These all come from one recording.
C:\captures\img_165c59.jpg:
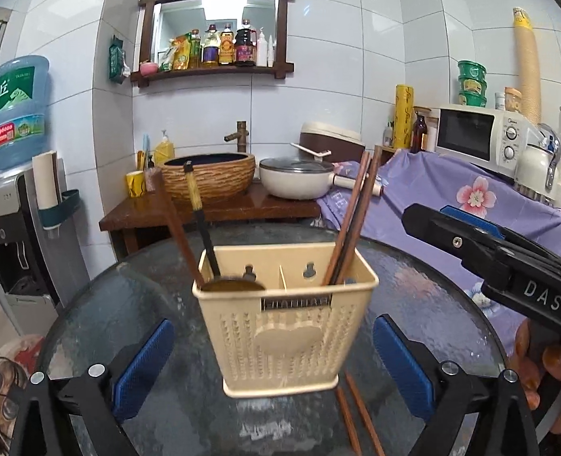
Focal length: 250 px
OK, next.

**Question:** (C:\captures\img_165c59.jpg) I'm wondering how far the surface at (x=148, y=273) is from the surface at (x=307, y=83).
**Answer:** 1.129 meters

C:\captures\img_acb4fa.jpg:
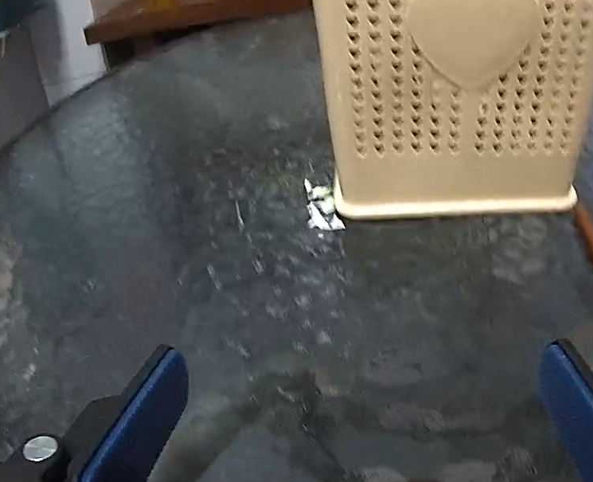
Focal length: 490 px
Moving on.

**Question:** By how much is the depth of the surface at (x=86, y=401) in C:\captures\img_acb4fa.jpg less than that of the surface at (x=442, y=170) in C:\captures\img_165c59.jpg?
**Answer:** 0.639 meters

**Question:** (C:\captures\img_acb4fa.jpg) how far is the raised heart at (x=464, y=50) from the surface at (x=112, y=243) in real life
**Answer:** 0.211 meters

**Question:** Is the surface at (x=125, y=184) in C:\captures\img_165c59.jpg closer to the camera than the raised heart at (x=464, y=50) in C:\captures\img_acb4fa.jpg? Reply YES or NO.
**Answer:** NO

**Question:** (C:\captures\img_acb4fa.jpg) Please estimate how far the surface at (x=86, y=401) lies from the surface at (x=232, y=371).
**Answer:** 0.066 meters

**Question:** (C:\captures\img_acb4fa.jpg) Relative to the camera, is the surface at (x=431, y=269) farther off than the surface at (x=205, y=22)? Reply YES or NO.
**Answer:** NO

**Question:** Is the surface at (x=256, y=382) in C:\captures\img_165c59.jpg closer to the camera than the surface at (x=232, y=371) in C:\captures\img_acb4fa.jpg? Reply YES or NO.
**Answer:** NO

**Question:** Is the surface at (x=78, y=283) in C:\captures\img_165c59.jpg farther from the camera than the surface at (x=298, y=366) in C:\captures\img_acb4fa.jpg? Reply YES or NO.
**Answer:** YES

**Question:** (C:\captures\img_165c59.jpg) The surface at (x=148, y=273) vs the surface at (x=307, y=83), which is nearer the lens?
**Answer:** The surface at (x=148, y=273)

